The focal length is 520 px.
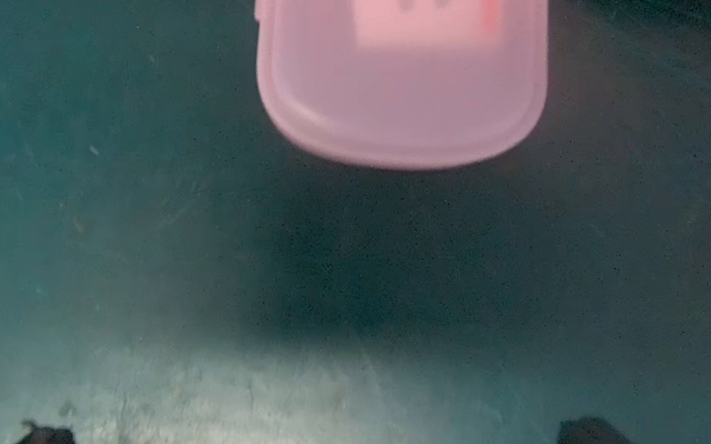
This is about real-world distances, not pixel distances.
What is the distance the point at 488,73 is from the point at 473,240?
57mm

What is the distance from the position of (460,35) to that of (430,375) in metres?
0.097

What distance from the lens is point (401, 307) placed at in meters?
0.171

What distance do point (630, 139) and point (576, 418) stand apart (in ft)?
0.286

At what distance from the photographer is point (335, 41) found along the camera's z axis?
0.133 meters

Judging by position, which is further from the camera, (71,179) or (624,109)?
(624,109)

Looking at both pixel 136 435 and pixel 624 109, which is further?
pixel 624 109

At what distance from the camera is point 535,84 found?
5.37 inches

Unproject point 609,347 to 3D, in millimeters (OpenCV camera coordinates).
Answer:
(81, 37, 179)

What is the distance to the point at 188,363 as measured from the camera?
16.2 centimetres

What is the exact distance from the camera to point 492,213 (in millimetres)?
176

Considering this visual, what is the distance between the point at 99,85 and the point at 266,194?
66 mm

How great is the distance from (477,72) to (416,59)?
16 millimetres

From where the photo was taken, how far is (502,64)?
13.6 centimetres

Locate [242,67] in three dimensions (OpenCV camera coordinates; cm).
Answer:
(-3.9, -4.9, 16.9)

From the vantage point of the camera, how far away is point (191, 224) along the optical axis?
0.164 metres

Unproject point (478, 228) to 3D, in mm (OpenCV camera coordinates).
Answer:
(39, 1, 176)

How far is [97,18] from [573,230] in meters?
0.173

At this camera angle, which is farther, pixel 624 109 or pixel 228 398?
pixel 624 109

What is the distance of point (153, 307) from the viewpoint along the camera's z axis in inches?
6.37

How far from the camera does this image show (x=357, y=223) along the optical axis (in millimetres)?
171
